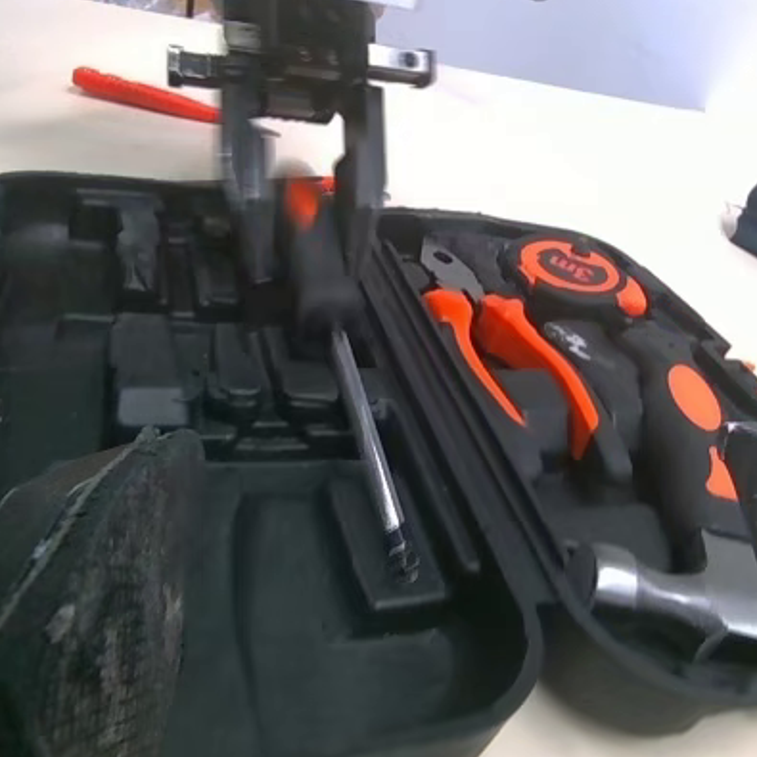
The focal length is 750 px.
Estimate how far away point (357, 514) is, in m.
0.20
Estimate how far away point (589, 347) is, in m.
0.29
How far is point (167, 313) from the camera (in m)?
0.27
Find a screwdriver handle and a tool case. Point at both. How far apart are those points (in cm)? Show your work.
Screwdriver handle: pixel (685, 416), depth ≈ 25.5 cm
Tool case: pixel (79, 321), depth ≈ 24.9 cm
Offset across the image ≈ 20.7 cm
Depth offset = 25.5 − 24.9 = 0.6 cm
Total distance = √(offset across the image² + depth offset²) = √(20.7² + 0.6²) = 20.7 cm
